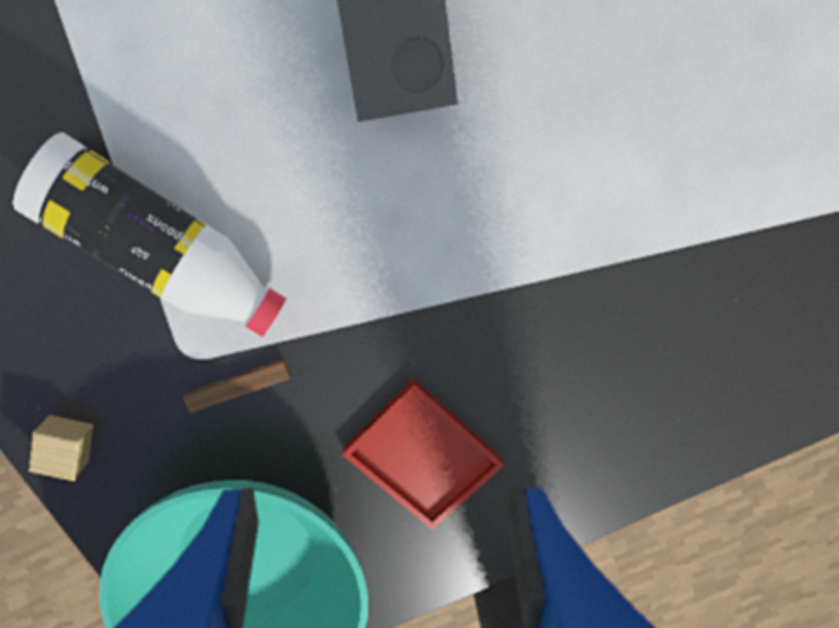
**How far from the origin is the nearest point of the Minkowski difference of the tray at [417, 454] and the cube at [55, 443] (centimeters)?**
17.8

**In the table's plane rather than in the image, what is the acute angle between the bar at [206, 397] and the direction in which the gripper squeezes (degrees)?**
19

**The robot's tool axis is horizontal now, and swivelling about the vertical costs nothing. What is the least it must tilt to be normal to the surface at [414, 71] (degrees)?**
90

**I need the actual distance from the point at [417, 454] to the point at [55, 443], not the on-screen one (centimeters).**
24.8

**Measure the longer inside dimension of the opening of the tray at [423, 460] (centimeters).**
8.2

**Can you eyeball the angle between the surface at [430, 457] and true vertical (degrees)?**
90

